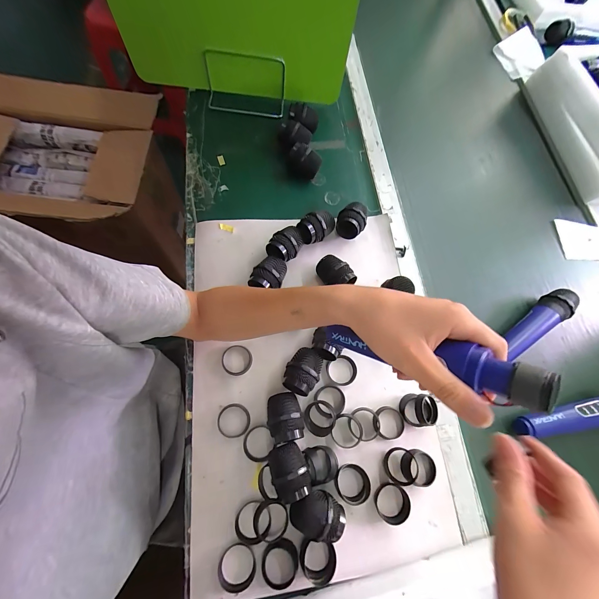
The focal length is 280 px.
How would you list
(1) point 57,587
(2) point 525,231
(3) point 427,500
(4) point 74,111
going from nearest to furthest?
(1) point 57,587
(3) point 427,500
(2) point 525,231
(4) point 74,111

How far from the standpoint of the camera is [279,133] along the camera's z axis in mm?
519

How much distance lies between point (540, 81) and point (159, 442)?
3.548 feet

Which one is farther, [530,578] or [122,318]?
[122,318]

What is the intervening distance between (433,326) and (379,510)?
0.304 m

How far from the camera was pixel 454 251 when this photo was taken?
0.537m

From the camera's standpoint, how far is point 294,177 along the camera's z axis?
52.5 cm

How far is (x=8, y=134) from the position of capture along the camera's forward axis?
0.850 meters

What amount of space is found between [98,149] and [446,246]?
100.8 centimetres

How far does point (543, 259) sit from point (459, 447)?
40.2cm

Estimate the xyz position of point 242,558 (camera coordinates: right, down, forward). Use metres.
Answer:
(-0.070, 0.318, 0.342)

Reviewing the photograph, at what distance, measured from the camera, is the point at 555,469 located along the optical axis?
0.741 ft

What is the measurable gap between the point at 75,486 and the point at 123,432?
9.3 cm

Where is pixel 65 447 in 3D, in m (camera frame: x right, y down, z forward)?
(-0.268, 0.170, 0.320)

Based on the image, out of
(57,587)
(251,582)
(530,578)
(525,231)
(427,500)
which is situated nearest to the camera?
(530,578)

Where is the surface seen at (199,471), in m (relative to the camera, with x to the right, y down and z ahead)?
(-0.130, 0.224, 0.363)

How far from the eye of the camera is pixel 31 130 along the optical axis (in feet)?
2.748

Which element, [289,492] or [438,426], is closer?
[289,492]

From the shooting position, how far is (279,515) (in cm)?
36.0

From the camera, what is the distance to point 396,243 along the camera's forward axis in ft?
1.651

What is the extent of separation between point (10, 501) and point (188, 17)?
654 millimetres

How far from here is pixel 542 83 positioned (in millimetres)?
629

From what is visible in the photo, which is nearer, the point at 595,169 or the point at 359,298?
the point at 359,298
